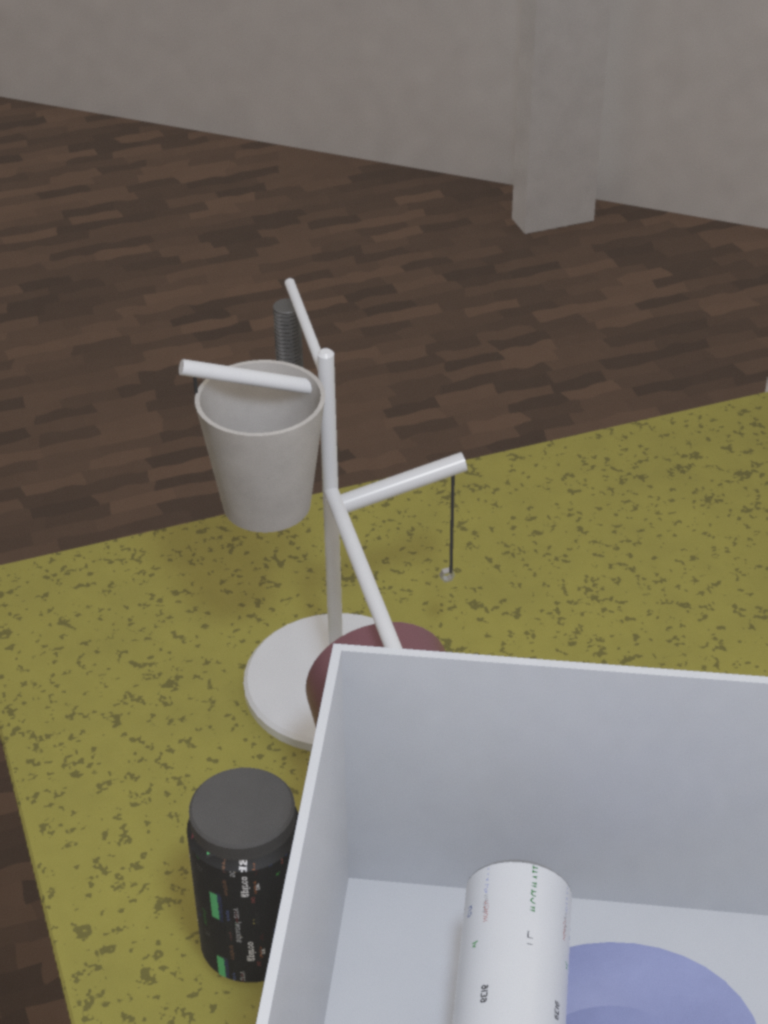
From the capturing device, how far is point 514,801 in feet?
3.62

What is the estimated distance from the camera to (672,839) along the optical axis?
1.11 m

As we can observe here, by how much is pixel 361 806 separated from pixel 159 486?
189.7cm

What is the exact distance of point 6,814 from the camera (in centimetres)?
239.6

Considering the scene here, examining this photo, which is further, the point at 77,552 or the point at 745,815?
the point at 77,552

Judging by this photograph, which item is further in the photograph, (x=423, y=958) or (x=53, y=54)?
(x=53, y=54)

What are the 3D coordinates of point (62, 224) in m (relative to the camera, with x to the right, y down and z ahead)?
(-0.693, -0.620, 3.673)

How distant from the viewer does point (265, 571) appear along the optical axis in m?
1.43

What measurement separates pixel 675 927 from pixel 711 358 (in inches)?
88.11

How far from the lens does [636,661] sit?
1.34m

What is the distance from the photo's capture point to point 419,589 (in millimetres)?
1406

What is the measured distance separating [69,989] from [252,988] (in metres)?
0.12

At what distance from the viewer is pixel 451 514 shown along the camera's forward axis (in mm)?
1239

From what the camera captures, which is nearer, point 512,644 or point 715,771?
point 715,771

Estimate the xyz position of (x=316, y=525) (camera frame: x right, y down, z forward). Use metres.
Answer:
(-0.058, 0.012, 1.471)

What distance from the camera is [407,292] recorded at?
345.0 cm

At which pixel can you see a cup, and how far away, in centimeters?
[262,462], 109.5 centimeters

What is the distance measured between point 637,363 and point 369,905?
87.39 inches
